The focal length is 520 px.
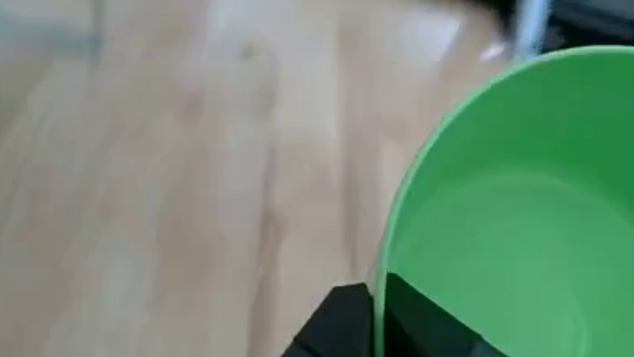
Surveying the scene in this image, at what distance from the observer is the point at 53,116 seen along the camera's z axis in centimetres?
28.6

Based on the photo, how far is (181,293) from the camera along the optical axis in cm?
23.4

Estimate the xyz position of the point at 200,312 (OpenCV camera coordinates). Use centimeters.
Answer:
(-5.2, 6.0, 23.1)

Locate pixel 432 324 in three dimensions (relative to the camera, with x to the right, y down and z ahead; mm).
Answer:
(18, 22, 79)

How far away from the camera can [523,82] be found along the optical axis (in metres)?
0.119

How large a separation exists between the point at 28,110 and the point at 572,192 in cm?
27.1

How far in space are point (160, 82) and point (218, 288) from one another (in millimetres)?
154

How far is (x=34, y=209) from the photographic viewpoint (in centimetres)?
24.2

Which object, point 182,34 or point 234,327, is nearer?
point 234,327

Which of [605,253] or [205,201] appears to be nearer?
[605,253]

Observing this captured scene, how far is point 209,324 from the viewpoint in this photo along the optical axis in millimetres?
228

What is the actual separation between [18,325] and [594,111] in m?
0.215

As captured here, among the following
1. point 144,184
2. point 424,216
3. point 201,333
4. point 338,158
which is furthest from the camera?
point 338,158

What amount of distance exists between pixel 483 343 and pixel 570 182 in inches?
3.49

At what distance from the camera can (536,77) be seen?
0.120 m

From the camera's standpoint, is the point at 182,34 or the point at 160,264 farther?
the point at 182,34

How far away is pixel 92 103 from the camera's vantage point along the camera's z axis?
0.991 feet

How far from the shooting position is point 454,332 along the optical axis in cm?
7.5

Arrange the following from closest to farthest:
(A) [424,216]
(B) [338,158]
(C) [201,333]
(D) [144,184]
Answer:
(A) [424,216] → (C) [201,333] → (D) [144,184] → (B) [338,158]

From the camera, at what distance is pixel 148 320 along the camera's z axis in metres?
0.221

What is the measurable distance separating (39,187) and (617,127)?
9.56 inches

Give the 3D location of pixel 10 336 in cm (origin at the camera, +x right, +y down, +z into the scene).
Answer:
(-12.0, 6.2, 19.8)

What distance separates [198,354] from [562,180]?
0.157 m
